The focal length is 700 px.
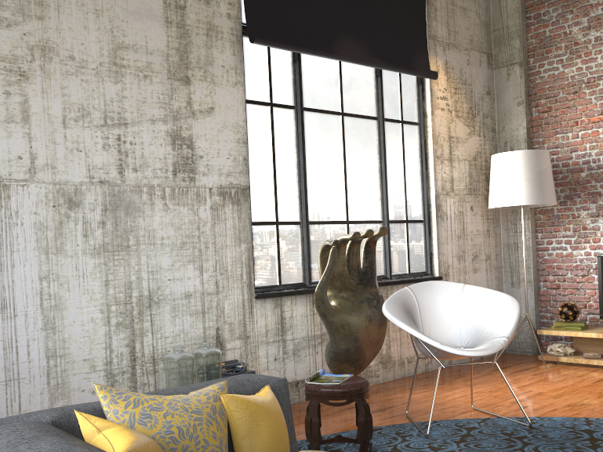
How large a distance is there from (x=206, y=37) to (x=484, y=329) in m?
3.13

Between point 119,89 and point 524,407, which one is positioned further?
point 524,407

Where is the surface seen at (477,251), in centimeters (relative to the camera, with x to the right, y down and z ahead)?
(198, 30, 793)

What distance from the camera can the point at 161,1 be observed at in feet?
17.3

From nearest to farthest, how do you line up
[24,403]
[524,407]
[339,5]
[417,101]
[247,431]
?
[247,431] → [24,403] → [524,407] → [339,5] → [417,101]

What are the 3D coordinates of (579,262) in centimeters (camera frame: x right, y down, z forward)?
(304, 41, 772)

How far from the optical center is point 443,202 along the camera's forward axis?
7555 millimetres

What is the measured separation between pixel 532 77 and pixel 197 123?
14.6ft

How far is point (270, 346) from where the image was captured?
5804 millimetres

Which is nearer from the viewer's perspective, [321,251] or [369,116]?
[321,251]

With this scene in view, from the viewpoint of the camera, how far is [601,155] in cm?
754

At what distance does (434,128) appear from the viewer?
24.6 ft

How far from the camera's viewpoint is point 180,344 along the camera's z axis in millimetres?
5211

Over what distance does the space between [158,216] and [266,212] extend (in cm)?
114

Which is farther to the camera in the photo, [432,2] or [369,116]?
[432,2]

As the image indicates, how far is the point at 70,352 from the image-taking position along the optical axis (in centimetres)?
462

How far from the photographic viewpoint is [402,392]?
6215 mm

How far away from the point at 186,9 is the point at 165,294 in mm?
2215

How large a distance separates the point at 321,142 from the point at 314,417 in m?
2.95

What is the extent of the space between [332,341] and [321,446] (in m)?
1.13

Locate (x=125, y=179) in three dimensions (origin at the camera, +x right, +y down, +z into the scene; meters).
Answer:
(-1.27, -0.33, 4.99)

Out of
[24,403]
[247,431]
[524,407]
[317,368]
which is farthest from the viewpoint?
[317,368]

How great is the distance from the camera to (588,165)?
25.1 ft
